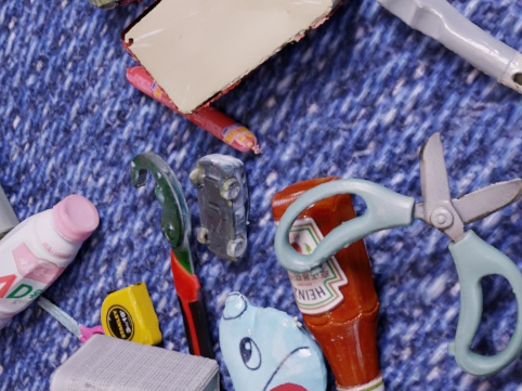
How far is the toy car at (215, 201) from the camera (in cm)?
78.6
